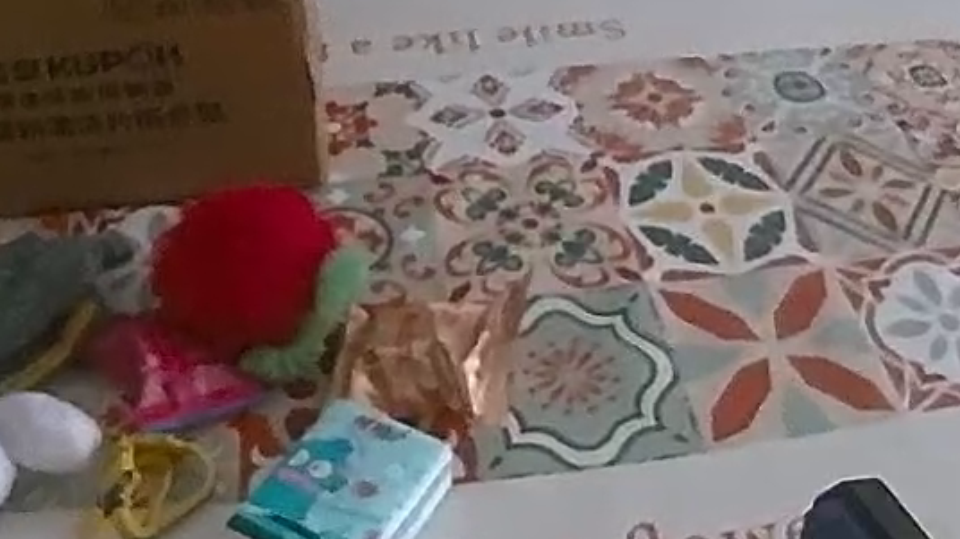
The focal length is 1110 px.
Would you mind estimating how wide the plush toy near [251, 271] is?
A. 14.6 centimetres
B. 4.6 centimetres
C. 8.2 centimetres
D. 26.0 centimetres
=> C
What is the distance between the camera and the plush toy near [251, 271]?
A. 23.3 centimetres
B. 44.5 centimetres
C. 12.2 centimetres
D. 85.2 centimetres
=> B
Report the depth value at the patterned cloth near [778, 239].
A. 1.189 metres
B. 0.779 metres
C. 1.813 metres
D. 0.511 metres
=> D
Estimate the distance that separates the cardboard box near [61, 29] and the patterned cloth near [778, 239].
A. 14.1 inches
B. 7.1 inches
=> A
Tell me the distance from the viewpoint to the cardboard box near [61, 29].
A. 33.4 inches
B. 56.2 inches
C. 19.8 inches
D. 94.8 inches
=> C
